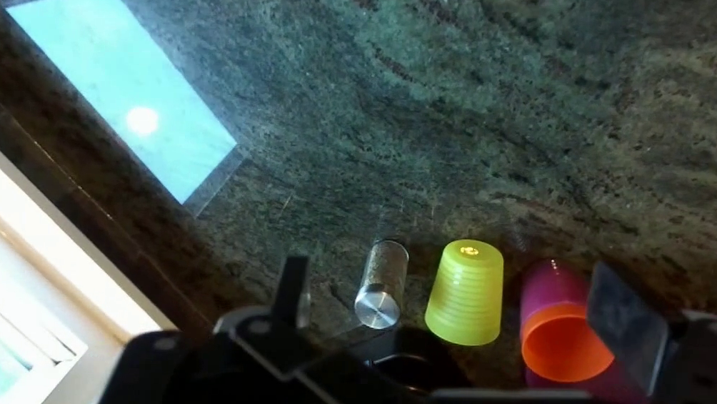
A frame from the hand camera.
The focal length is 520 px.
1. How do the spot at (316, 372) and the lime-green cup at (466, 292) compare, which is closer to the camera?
The spot at (316, 372).
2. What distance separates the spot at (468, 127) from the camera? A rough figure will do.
48 cm.
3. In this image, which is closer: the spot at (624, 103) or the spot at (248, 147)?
The spot at (624, 103).
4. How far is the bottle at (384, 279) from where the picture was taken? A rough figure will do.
49 cm.
